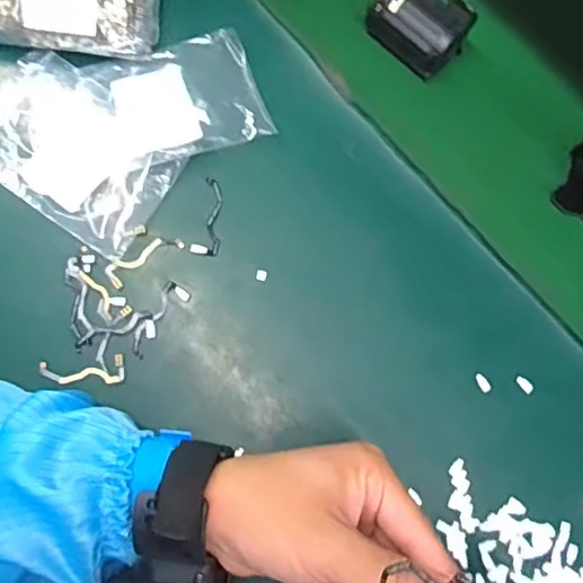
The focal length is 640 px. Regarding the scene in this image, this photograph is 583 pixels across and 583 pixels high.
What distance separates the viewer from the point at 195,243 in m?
0.42

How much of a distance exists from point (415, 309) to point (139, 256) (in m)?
0.19

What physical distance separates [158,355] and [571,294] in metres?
0.28

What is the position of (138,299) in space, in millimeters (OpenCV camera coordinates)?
(-101, 5, 419)

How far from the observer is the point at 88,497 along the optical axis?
0.31 m

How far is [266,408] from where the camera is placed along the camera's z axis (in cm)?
40.9

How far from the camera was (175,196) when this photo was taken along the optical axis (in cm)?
43.4

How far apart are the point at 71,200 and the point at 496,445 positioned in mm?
319

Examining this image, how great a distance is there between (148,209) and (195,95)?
8.7 centimetres

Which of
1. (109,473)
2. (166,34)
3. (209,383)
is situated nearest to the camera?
(109,473)

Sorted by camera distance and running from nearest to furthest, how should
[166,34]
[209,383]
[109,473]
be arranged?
1. [109,473]
2. [209,383]
3. [166,34]

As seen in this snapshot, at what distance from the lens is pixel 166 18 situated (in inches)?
18.25

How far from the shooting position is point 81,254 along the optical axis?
418 millimetres

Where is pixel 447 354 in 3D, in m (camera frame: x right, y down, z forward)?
(0.099, 0.040, 0.417)

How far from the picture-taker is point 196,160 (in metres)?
0.43

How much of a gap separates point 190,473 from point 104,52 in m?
0.30

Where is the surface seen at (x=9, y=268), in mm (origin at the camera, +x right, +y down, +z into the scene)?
(-189, -15, 424)

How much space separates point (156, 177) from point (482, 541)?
308 millimetres

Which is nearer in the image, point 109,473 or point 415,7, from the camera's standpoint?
point 109,473

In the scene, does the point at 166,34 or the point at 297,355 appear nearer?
the point at 297,355

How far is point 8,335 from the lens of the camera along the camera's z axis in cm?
41.2

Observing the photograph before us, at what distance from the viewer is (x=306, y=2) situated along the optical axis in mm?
478
